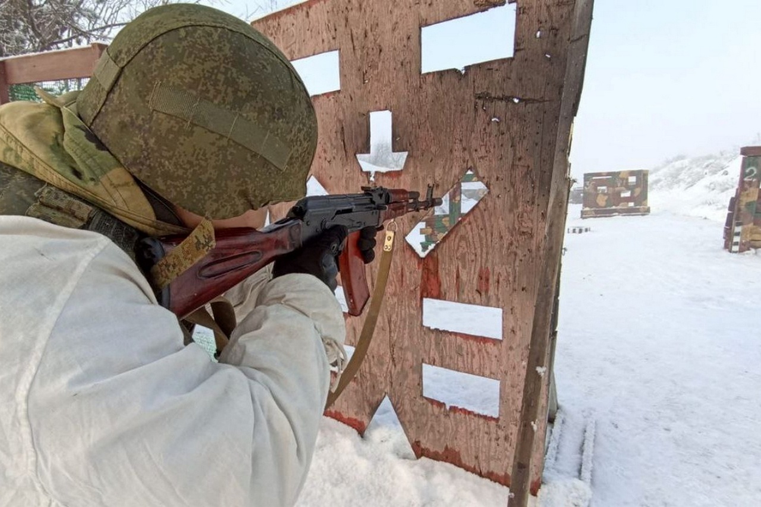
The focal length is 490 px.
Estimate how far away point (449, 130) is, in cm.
181.0
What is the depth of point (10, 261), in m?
0.704
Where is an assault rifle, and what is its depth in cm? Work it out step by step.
Pixel: (283, 241)
Opposite edges: (146, 271), (440, 200)
Apparent size = √((440 - 146)² + (271 - 200)²) = 302 px
Real size ≈ 74.2 cm
Depth = focal length × real size / apparent size = 490 × 74.2 / 302 = 120.4 cm
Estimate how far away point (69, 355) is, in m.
0.695
